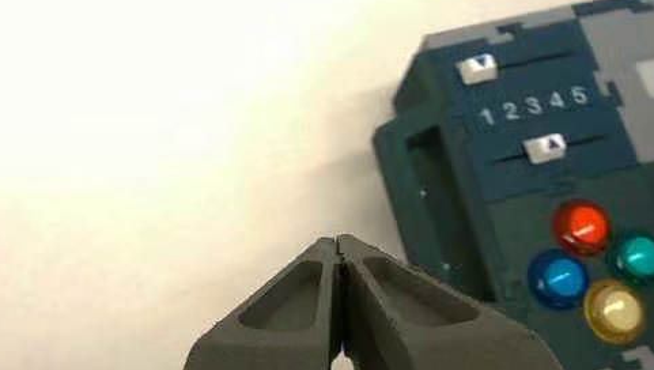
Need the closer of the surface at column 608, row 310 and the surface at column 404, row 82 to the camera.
The surface at column 608, row 310
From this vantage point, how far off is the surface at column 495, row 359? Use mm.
79 mm
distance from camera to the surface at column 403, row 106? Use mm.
408 mm
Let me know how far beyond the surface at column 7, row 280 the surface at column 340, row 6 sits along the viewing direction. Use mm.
75 mm
